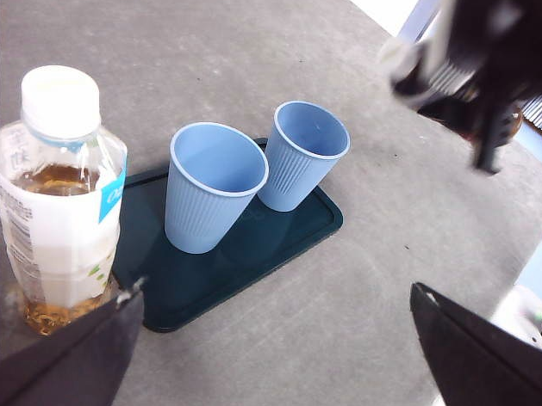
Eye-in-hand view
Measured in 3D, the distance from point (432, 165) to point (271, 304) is 0.42 meters.
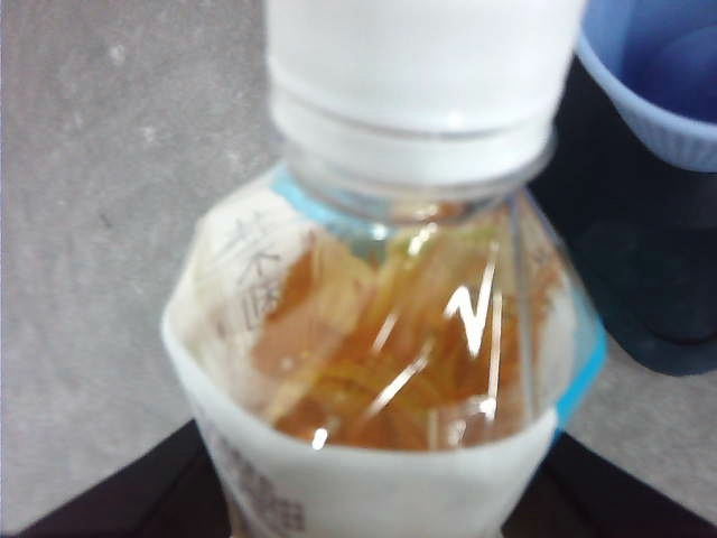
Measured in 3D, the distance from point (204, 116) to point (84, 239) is 0.15 meters.
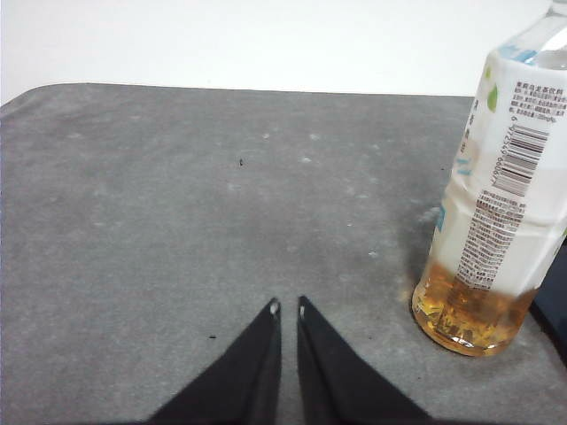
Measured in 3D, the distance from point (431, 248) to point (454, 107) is 0.49 meters.
